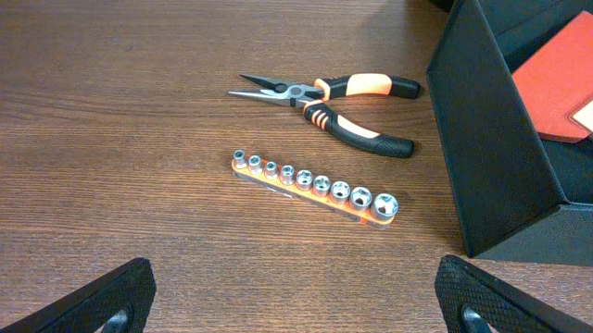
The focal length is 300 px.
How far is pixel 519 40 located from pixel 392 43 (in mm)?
113

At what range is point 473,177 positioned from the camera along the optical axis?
0.19m

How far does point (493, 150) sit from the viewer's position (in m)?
0.17

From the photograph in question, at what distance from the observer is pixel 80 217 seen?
0.21 meters

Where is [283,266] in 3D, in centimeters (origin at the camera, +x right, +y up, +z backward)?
(-0.9, -6.5, -19.5)

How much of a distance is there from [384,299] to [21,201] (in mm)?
269

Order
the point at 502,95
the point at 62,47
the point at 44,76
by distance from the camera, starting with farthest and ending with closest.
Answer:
the point at 62,47
the point at 44,76
the point at 502,95

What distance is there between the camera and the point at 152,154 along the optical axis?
0.24 meters

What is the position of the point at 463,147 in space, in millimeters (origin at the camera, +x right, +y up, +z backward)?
(113, 13, -204)

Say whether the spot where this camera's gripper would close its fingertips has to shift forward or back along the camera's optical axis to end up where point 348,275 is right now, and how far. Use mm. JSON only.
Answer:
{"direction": "forward", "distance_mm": 96}

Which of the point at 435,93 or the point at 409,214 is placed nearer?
the point at 409,214

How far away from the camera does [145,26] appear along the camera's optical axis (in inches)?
13.40

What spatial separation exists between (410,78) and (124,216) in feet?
0.89

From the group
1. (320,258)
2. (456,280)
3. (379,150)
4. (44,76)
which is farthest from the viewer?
(44,76)

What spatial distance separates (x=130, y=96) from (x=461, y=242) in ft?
0.99

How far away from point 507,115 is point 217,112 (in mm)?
214

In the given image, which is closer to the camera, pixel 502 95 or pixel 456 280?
pixel 456 280

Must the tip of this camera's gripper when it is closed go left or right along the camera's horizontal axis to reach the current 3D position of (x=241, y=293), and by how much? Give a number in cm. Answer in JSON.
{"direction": "left", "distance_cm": 3.4}

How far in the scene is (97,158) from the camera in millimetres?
243

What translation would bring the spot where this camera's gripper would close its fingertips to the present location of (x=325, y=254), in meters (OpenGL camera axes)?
(0.020, -0.024, -0.103)

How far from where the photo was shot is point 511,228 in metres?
0.14

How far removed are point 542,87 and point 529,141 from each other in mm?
136

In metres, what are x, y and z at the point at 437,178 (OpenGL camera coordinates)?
(0.107, -0.008, -0.228)

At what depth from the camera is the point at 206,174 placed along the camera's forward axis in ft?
0.77

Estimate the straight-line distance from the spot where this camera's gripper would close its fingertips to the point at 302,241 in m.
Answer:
0.11

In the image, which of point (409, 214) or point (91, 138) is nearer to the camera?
point (409, 214)

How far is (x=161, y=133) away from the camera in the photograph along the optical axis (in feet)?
0.84
